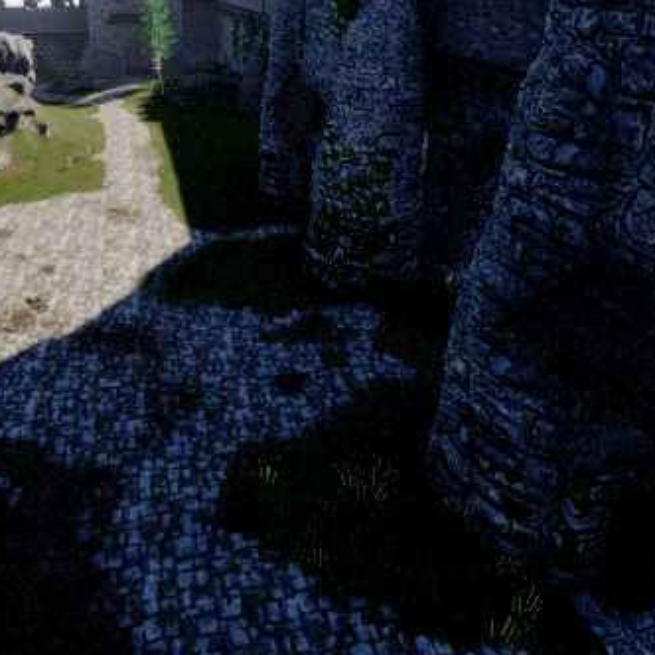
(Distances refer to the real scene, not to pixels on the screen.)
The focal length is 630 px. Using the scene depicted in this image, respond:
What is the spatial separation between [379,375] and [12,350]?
10.8 metres

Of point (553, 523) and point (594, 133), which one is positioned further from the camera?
point (553, 523)

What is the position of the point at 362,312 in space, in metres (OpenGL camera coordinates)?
(1.09, 0.63, -22.03)

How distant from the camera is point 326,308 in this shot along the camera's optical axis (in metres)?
22.1

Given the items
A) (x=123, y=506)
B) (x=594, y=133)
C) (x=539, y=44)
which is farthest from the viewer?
(x=539, y=44)

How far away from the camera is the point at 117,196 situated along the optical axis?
97.2 ft

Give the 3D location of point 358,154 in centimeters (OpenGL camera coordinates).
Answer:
(100, 588, -2089)

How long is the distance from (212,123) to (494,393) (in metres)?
37.4

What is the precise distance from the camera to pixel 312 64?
24.0 meters

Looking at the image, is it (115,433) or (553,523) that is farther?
(115,433)

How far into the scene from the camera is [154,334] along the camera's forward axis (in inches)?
777

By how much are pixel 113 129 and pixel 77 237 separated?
1948 centimetres

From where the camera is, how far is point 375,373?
19.0 metres

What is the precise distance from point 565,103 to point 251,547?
10.2m

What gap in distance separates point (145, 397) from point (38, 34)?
6116 cm

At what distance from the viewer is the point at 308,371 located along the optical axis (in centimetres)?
1888

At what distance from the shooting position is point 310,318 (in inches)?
845

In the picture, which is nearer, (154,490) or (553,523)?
(553,523)

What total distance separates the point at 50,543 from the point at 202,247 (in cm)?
1448

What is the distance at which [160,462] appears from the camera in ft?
50.2

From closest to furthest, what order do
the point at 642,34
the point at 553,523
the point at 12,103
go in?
the point at 642,34 < the point at 553,523 < the point at 12,103

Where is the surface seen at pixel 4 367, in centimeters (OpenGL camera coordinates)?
(-911, -111, -1735)

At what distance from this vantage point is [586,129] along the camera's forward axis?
33.7ft
